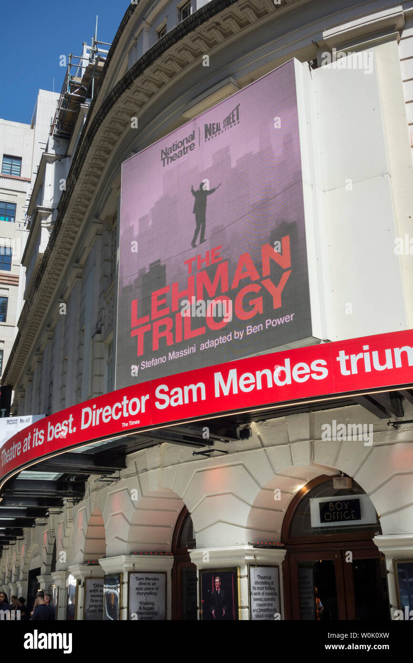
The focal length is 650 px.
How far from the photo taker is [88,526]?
57.1 feet

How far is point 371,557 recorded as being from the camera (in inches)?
431

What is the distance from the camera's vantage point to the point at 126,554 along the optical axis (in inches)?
565

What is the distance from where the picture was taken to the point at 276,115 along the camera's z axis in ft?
43.8

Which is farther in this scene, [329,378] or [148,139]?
[148,139]

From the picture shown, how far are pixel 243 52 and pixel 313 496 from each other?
10377 mm

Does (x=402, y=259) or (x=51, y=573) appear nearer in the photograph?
(x=402, y=259)

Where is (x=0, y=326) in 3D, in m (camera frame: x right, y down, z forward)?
(-16.39, -0.40, 51.97)

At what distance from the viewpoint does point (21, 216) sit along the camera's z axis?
184ft

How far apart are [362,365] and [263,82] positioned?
8.28 m

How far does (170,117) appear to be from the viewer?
17.5 m

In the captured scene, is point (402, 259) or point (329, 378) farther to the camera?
point (402, 259)

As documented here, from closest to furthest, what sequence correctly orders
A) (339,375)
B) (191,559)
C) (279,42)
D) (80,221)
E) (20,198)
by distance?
(339,375), (191,559), (279,42), (80,221), (20,198)

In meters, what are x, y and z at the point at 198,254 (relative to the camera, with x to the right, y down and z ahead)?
(-0.17, -1.69, 14.38)

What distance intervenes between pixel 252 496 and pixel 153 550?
4137mm

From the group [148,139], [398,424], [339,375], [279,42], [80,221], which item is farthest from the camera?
[80,221]

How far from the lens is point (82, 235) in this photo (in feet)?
81.9

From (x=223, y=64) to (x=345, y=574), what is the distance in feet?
39.3

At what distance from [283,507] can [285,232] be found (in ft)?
17.0

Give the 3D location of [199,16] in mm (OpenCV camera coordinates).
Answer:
(-166, -7556, 15672)

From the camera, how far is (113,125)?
64.4 ft

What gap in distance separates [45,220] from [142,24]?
15.9 meters

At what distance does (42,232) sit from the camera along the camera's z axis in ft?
110
